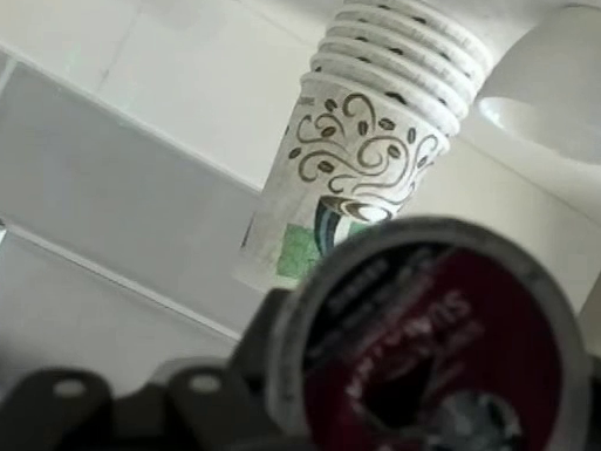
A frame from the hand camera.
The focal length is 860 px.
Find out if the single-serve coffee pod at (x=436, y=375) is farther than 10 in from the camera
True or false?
False.
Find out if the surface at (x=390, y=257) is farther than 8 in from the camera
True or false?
False.
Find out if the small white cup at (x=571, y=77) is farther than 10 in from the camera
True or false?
True.
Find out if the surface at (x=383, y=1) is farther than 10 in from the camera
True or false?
True.
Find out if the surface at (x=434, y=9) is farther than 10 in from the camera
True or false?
True.
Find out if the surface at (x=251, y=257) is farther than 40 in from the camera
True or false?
False.
